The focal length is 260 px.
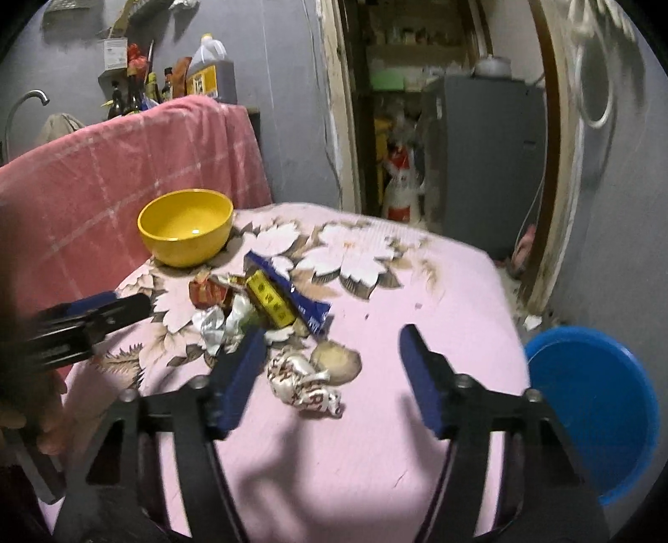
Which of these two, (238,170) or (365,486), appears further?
(238,170)

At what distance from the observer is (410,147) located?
1435 mm

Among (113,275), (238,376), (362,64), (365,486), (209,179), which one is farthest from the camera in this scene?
(362,64)

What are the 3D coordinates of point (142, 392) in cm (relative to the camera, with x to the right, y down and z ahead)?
(-15.6, 10.0, 15.0)

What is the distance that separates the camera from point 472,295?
0.773 ft

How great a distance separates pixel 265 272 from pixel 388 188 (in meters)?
1.472

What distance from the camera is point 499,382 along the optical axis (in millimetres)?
156

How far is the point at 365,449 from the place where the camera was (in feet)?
0.426

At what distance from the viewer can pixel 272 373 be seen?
0.531 ft

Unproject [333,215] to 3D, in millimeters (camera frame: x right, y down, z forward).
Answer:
(-1, -82, 372)

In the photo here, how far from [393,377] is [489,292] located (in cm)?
15.2

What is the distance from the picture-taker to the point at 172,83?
0.468 metres

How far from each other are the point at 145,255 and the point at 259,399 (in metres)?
0.310

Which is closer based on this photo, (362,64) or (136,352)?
(136,352)

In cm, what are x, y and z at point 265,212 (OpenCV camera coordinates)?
(-11.2, -9.7, 40.4)

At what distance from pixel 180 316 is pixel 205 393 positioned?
20.1 cm

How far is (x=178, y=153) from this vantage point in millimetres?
363

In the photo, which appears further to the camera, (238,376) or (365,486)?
(365,486)

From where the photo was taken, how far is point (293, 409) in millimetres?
158

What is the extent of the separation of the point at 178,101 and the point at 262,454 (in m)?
0.566

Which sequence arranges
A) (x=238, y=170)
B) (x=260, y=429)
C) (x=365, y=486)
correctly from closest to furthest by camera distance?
(x=365, y=486), (x=260, y=429), (x=238, y=170)

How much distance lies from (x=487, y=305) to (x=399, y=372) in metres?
0.120

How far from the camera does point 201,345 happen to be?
200 mm
